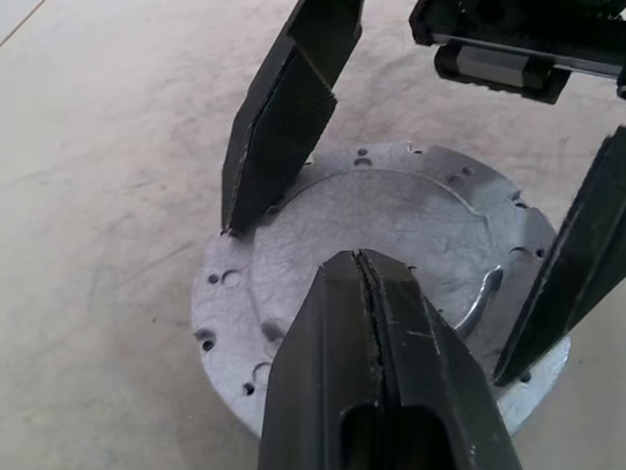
Q1. For this image, determine the depth of the spot at pixel (564, 441). No need to be exact. Answer in a sentence.
A1. Its depth is about 0.12m.

Q2. Find the depth of the spot at pixel (223, 450). No need to be exact. Tell me briefly.
A2. About 0.12m from the camera.

Q3. How far is it from the spot at pixel (610, 176) over to the spot at pixel (49, 362)? No need to be exact. Answer in a sentence.
A3. It comes to 0.16m.

Q4. farther from camera: the spot at pixel (237, 288) than the spot at pixel (49, 362)?
A4. nope

Q5. Estimate depth: the spot at pixel (17, 429). No need to be exact. Answer in a sentence.
A5. The depth is 0.14m.

